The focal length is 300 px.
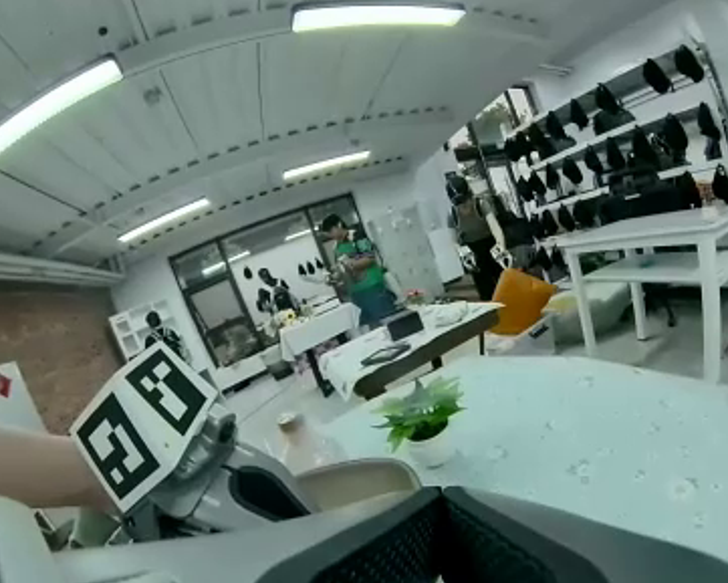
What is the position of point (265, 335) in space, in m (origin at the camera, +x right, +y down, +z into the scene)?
(-1.733, 0.734, 5.391)

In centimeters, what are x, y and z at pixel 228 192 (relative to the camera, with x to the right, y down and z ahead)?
(-203.4, -148.0, 460.9)

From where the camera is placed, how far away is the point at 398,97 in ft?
11.617

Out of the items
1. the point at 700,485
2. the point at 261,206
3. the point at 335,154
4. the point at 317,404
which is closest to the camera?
the point at 700,485

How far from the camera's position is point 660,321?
141.6 cm

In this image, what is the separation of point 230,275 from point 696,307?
6.046m

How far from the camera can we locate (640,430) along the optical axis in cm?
19.0

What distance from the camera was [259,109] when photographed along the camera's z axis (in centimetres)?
300.4

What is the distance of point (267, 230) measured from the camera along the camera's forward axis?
5.329 m

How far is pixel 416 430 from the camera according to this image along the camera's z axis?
0.933 feet

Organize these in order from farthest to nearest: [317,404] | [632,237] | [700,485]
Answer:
[317,404]
[632,237]
[700,485]

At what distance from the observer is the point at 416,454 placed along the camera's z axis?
29.6cm

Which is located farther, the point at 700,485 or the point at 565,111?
the point at 565,111

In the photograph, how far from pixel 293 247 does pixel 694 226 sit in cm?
526.8

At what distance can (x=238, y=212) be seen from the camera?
5263 millimetres

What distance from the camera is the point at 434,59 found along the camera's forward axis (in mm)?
2843

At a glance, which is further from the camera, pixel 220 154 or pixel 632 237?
pixel 220 154

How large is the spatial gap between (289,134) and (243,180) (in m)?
1.048

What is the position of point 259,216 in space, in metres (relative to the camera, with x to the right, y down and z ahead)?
(-1.779, -1.262, 5.299)

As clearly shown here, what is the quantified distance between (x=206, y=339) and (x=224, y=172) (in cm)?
298.5

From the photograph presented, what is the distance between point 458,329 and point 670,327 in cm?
160.3

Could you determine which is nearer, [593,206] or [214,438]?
[214,438]

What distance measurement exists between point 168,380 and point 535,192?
3.163 metres
